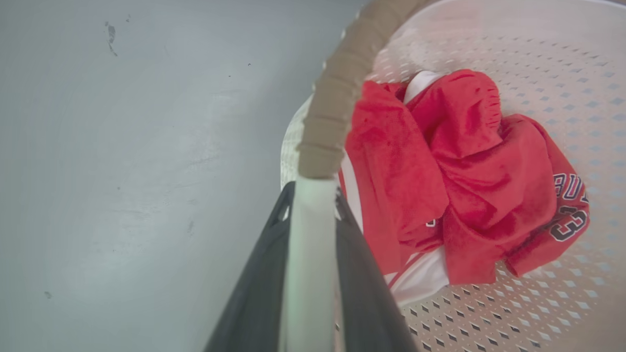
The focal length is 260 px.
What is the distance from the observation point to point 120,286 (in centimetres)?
38.9

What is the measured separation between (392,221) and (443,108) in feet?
0.313

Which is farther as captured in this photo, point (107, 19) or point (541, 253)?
point (107, 19)

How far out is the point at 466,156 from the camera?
0.195m

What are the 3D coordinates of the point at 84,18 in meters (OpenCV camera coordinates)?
(-0.294, -0.203, 0.311)

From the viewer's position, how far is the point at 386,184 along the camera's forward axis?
0.196m

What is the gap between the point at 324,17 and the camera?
0.343m

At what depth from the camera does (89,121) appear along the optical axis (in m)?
0.331

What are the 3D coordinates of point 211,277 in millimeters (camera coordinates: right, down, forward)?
(-166, 167, 418)

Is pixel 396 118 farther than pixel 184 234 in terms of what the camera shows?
No

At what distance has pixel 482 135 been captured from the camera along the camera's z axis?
184 mm

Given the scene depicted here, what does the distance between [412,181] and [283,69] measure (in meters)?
0.251

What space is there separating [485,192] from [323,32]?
0.949 ft

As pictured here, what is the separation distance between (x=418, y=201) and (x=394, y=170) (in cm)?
3.2

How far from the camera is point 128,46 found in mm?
325

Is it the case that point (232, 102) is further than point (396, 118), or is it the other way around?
point (232, 102)

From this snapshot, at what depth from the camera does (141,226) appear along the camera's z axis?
1.225 ft

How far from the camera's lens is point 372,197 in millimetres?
194

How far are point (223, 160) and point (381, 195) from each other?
26.4 centimetres

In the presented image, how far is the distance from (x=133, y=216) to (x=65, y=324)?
0.735 feet

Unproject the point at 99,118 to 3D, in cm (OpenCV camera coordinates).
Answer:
(-28.4, -7.7, 33.3)
